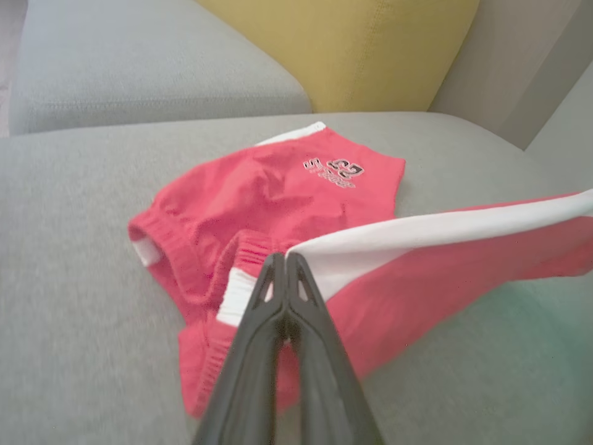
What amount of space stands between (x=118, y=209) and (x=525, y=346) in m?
0.358

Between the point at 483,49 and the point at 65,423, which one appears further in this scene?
the point at 483,49

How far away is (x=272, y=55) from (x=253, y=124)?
1.762 feet

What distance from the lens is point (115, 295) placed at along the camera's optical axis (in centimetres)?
19.1

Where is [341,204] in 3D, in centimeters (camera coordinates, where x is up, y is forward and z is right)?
(1.6, 28.6, 4.2)

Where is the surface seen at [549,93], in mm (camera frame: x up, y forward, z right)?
(303, 718, 594)

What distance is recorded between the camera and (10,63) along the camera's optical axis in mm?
1227

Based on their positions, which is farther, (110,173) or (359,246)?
(110,173)

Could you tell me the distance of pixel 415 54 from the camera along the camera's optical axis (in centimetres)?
65.7

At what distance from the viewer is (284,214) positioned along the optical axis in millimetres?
255

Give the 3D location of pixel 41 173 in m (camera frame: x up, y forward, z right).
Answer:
(0.045, 0.262, -0.232)

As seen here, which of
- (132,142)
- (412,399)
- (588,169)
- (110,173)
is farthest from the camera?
(588,169)

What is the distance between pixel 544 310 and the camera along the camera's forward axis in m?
0.281

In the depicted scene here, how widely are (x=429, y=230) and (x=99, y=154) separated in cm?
31.4

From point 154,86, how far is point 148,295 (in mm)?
454

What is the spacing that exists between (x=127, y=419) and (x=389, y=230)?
0.164 metres

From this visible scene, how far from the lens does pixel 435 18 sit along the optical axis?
2.033 ft

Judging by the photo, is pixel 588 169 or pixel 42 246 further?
pixel 588 169

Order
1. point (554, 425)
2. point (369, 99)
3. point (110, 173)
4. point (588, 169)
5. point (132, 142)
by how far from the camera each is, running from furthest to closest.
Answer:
point (588, 169) > point (369, 99) > point (132, 142) > point (110, 173) > point (554, 425)

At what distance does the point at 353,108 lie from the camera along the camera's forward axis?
2.271 ft

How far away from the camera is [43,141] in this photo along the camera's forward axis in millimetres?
306

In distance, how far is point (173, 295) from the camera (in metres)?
0.192

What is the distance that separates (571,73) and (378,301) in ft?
2.974
